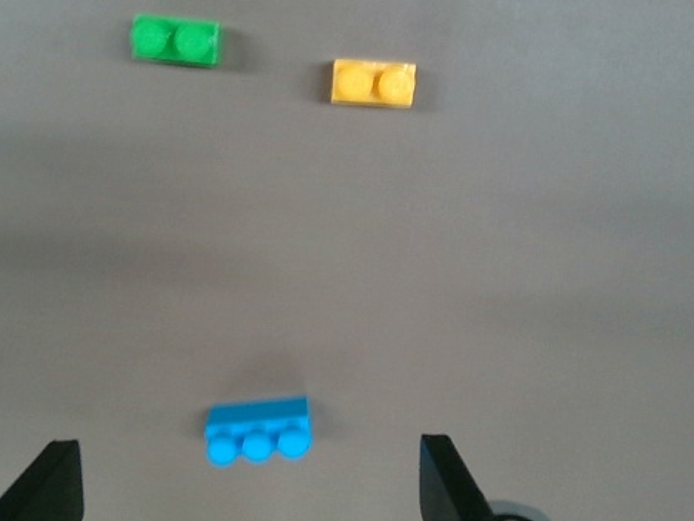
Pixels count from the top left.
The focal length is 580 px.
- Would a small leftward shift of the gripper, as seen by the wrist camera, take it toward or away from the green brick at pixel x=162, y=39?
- Toward.
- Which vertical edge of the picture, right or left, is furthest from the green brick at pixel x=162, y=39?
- Right.
